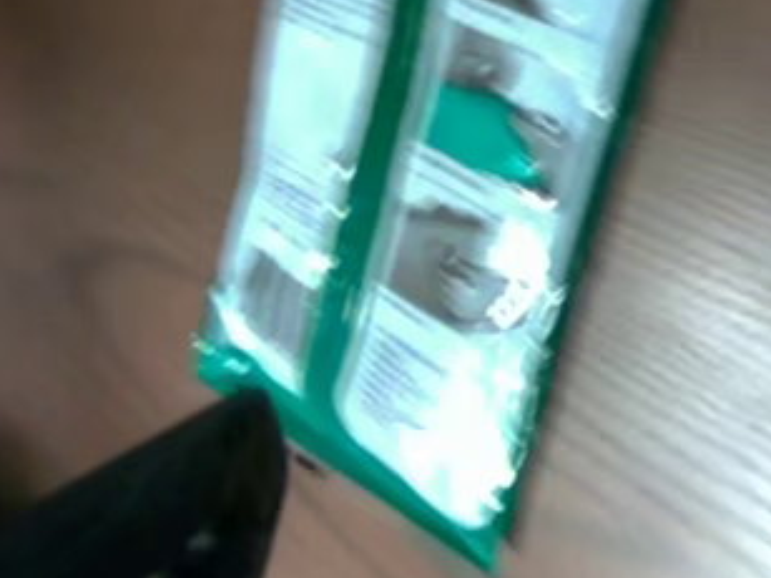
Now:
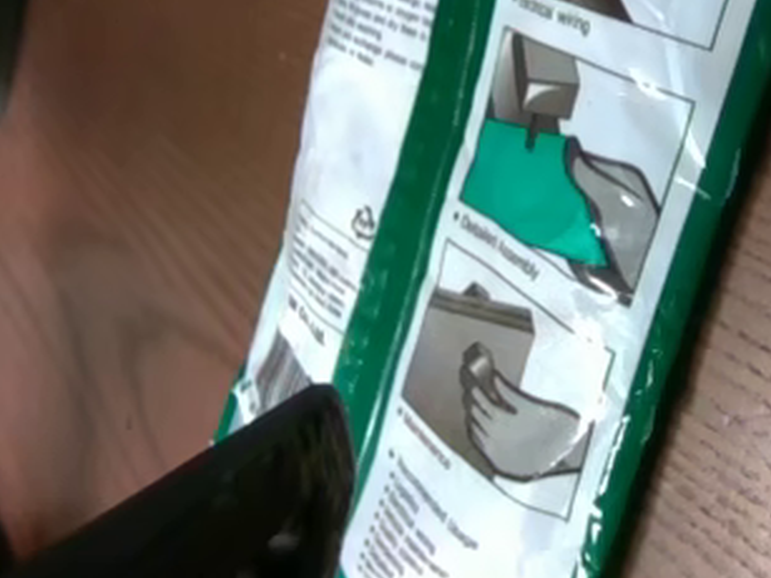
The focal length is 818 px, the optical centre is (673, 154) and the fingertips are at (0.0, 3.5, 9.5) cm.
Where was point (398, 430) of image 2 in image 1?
[384, 310]
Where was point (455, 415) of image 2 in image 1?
[430, 292]
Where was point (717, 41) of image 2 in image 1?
[612, 40]
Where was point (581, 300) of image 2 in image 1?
[520, 210]
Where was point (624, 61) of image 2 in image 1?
[547, 50]
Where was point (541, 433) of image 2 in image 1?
[496, 298]
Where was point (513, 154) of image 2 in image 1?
[462, 110]
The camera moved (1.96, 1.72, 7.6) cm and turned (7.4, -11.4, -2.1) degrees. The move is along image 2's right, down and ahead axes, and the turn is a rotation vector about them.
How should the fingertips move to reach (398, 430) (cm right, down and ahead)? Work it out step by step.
Match in image 1: (384, 310)
Lens distortion: small
Without the rotation = (384, 310) rotated by (-7.4, 11.4, 2.1) degrees = (544, 405)
Shift in x = 544 − 398 = 146 px
Pixels from centre = 544 − 673 = -129 px
Depth = (focal length × move right − pixels from centre × move ahead) ÷ shift = (818 × 1.96 − (-129) × 7.6) ÷ 146 = (1603.28 − (-980.4)) ÷ 146 = 2583.68 ÷ 146 = 17.7 cm
Right of the camera = (x − centre x) × depth ÷ focal length = (398 − 673) × 17.7 ÷ 818 = -6.0 cm
Down from the camera = (y − centre y) × depth ÷ focal length = (430 − 154) × 17.7 ÷ 818 = 6.0 cm
From the fingertips = (right, down, depth) − fingertips = (-6.0, 6.0, 17.7) − (0.0, 3.5, 9.5) = (-6.0, 2.5, 8.2) cm
Is that point where the fingertips would close? no
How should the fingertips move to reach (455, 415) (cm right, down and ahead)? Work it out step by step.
Match in image 1: (430, 292)
Lens distortion: small
Without the rotation = (430, 292) rotated by (-7.4, 11.4, 2.1) degrees = (588, 390)
Shift in x = 588 − 455 = 133 px
Pixels from centre = 588 − 673 = -85 px
Depth = (focal length × move right − pixels from centre × move ahead) ÷ shift = (818 × 1.96 − (-85) × 7.6) ÷ 133 = (1603.28 − (-646)) ÷ 133 = 2249.28 ÷ 133 = 16.9 cm
Right of the camera = (x − centre x) × depth ÷ focal length = (455 − 673) × 16.9 ÷ 818 = -4.5 cm
Down from the camera = (y − centre y) × depth ÷ focal length = (415 − 154) × 16.9 ÷ 818 = 5.4 cm
From the fingertips = (right, down, depth) − fingertips = (-4.5, 5.4, 16.9) − (0.0, 3.5, 9.5) = (-4.5, 1.9, 7.4) cm
Is that point where the fingertips would close? no
